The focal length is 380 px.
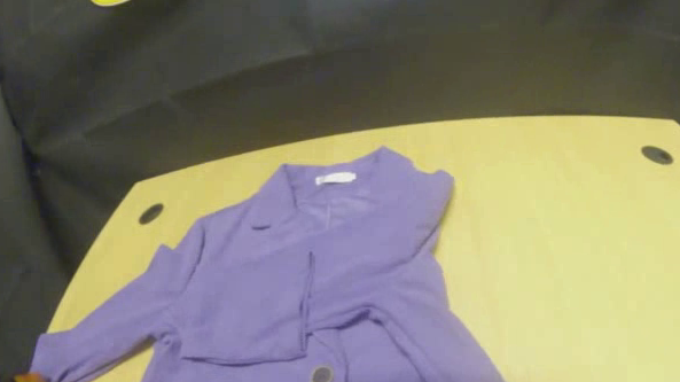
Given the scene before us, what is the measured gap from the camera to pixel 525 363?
23.8 cm

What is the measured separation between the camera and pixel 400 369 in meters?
0.256

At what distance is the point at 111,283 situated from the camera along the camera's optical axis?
0.470 meters

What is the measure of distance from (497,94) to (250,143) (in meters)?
0.453

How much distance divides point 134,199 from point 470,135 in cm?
65.4

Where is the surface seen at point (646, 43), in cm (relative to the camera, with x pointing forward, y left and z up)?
(42.9, -48.7, 34.1)

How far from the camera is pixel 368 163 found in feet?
1.757

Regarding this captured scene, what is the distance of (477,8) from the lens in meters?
0.472

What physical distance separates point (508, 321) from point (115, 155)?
809 millimetres

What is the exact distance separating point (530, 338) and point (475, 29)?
0.497m

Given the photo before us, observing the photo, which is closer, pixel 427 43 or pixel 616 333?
pixel 616 333

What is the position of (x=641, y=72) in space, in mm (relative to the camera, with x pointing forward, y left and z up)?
(471, -506, 288)

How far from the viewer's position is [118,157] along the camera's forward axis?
0.710 meters

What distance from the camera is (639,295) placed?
25.3 centimetres

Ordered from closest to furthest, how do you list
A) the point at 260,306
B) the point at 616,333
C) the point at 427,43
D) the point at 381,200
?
the point at 616,333 → the point at 260,306 → the point at 381,200 → the point at 427,43

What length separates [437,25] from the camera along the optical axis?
504mm

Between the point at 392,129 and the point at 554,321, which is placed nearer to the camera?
the point at 554,321

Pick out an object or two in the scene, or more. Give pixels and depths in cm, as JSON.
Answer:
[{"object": "counter", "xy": [648, 310], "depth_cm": 23.6}, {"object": "shirt", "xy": [315, 333], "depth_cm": 29.9}]
